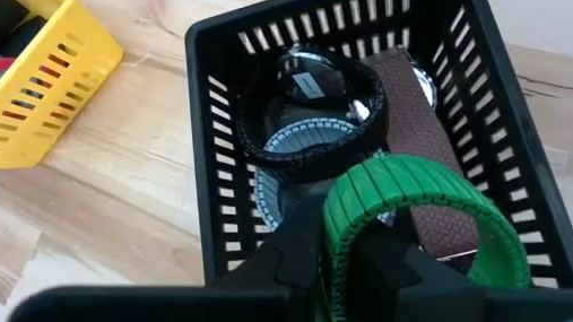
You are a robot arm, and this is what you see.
Query: Give an estimate of the distance between the surface at (304, 237) and the surface at (527, 154). Give it in millimeters. No need to be exact.
Result: 79 mm
Query: Which has the lower depth value, the surface at (138, 23) or the surface at (527, 154)?
Result: The surface at (527, 154)
Query: Need depth of the surface at (304, 237) from the camera. Give it in millimeters. No need to be exact.
Result: 78 mm
